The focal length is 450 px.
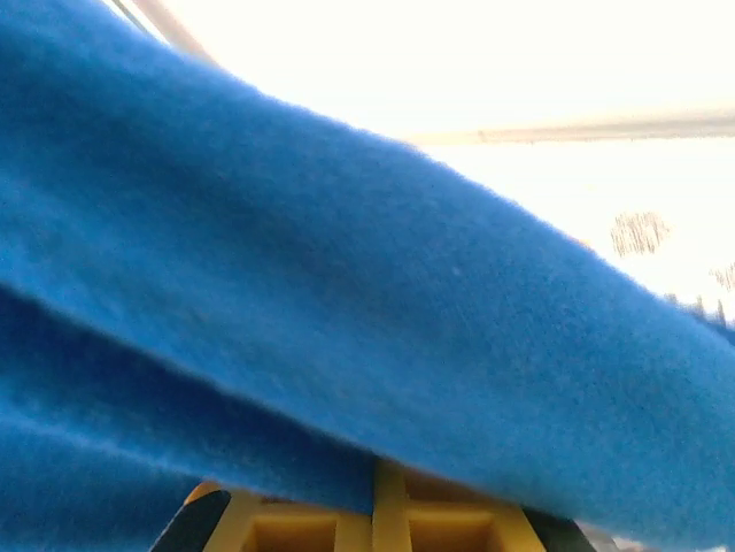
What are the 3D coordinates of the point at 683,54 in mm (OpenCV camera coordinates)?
(276, -193, 392)

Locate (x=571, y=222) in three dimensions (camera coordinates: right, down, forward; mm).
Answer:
(195, -51, 434)

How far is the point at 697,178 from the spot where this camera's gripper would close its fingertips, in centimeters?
43.7

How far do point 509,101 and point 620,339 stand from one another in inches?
20.14

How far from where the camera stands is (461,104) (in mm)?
549

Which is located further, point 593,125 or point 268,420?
point 593,125

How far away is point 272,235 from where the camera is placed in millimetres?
58

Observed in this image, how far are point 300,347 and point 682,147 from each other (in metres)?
0.49

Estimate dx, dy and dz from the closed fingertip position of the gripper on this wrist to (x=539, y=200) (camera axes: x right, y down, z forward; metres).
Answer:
(0.175, -0.111, 0.371)

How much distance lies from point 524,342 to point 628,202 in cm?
42.5

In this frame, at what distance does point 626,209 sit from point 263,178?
439 millimetres

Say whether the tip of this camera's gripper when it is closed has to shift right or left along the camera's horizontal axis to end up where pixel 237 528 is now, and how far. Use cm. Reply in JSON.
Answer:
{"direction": "left", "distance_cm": 1.7}

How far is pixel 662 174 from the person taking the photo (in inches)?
16.35

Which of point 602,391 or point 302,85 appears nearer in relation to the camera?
point 602,391

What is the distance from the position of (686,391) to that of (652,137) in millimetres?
473

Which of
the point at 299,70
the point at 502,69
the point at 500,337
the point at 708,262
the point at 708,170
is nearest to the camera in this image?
the point at 500,337

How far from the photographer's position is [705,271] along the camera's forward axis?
35.7cm

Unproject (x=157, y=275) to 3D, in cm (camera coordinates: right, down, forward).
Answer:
(-2.6, 0.0, 5.6)

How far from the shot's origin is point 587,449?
0.06m

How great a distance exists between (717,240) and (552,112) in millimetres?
222

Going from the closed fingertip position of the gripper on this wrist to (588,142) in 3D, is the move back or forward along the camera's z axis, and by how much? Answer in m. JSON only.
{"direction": "forward", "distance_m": 0.379}

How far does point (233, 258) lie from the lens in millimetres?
58

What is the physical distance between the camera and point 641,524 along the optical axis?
6.5 cm

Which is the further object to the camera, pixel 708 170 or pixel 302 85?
pixel 302 85

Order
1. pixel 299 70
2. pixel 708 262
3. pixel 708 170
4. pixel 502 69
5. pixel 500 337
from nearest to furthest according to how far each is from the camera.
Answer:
pixel 500 337 → pixel 708 262 → pixel 708 170 → pixel 502 69 → pixel 299 70

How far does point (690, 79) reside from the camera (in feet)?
1.34

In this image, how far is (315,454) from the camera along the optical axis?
65 mm
